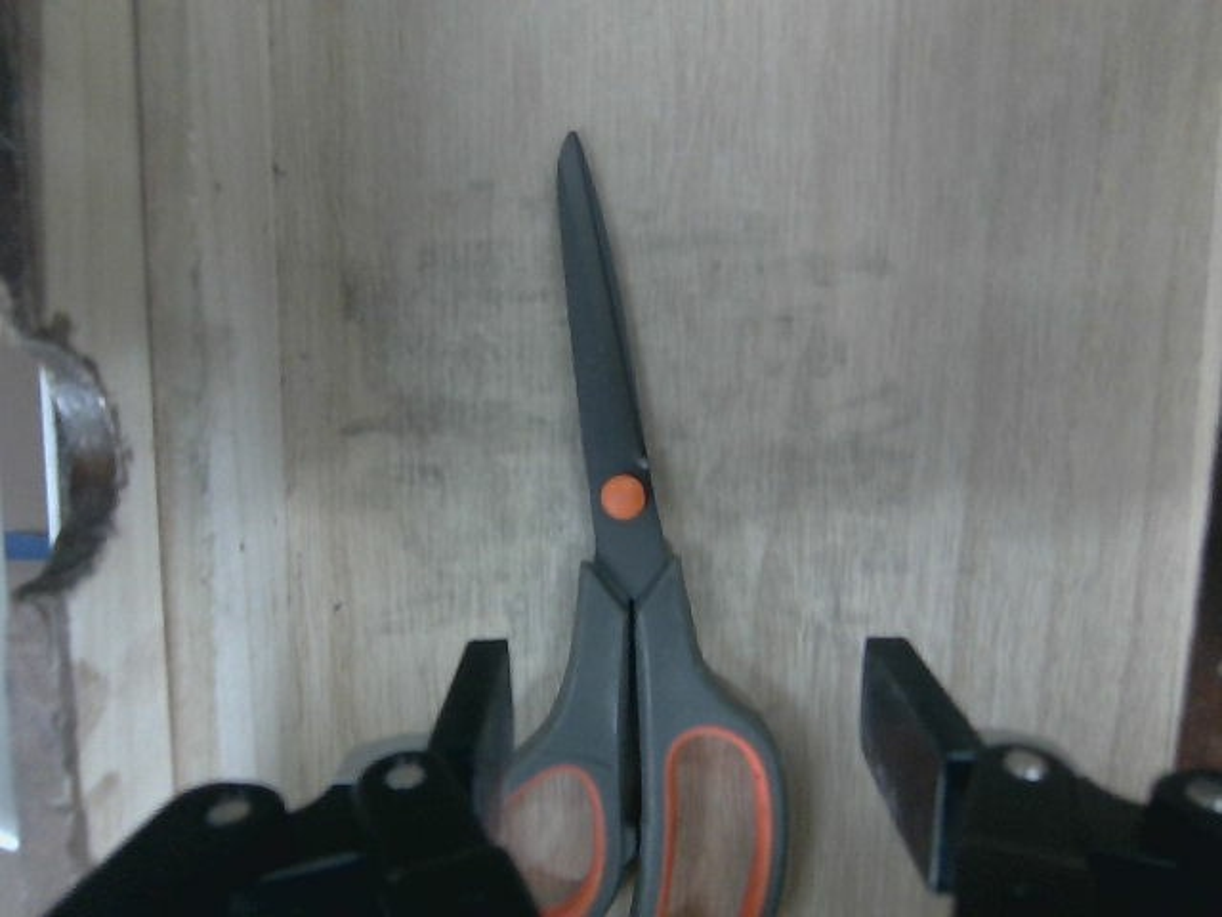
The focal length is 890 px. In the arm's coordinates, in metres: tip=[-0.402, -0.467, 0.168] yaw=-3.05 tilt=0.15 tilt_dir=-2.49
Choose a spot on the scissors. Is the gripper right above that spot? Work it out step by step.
Scissors: at (638, 698)
Spot straight below the gripper: (660, 610)
Gap right in the image ~ -0.005 m
Gap up in the image ~ -0.021 m
Image right, in the arm's axes = (cos(yaw), sin(yaw)) = (cos(-3.05), sin(-3.05)) = (-0.996, -0.091)
Image up, in the arm's axes = (-sin(yaw), cos(yaw)) = (0.091, -0.996)
Move = gap right * image right + gap up * image up = -0.005 * (-0.996, -0.091) + (-0.021) * (0.091, -0.996) = (0.003, 0.021) m
New position = tip + move = (-0.402, -0.467) + (0.003, 0.021) = (-0.399, -0.446) m
Length of the move = sqrt(0.003**2 + 0.021**2) = 0.021 m
Lined up (within 0.02 m)? 0.021 >= 0.02, so no
